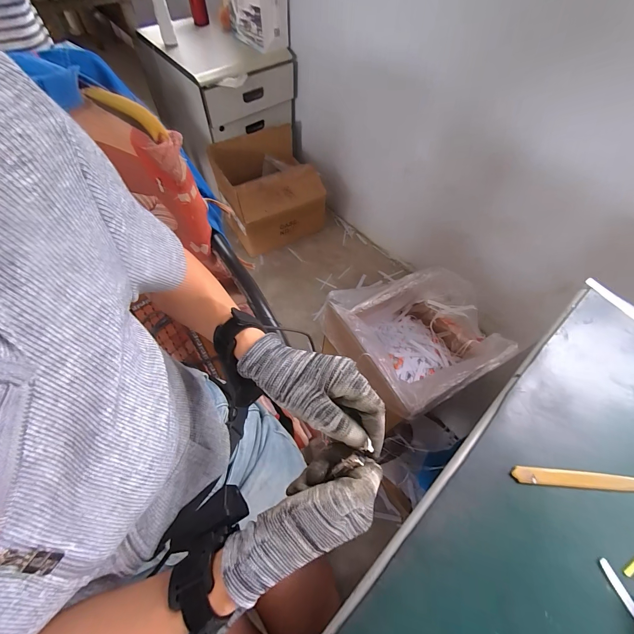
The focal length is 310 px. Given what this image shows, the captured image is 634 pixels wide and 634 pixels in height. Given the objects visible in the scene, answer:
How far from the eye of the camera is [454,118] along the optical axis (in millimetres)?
1034

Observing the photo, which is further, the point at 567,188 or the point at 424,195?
the point at 424,195

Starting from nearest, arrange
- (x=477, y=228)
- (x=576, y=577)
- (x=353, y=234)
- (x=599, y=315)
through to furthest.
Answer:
(x=576, y=577) < (x=599, y=315) < (x=477, y=228) < (x=353, y=234)

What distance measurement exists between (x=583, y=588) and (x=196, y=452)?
396mm

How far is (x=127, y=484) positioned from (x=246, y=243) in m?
1.19

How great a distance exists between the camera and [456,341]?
0.95 meters

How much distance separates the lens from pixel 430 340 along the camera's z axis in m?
1.02

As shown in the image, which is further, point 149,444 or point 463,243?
point 463,243

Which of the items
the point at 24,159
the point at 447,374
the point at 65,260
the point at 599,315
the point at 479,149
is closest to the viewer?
the point at 24,159

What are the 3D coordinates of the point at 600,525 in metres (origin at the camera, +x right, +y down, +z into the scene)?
(0.291, 0.214, 0.316)

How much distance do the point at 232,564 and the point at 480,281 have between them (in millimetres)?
1242

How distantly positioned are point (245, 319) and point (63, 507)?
0.18 m

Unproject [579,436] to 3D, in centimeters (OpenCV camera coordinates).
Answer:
(30.8, 14.0, 36.0)

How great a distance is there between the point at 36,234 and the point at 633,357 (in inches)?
24.75

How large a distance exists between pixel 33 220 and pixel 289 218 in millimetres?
1176

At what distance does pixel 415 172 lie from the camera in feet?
3.92

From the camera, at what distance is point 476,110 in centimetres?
101.9

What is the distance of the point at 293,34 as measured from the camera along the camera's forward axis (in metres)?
1.11

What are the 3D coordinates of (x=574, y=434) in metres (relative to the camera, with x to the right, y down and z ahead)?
(0.303, 0.138, 0.362)

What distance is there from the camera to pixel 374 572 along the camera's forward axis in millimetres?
298

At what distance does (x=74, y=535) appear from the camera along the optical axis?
18.9 centimetres

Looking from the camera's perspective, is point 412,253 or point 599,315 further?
point 412,253

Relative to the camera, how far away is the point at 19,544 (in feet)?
0.55
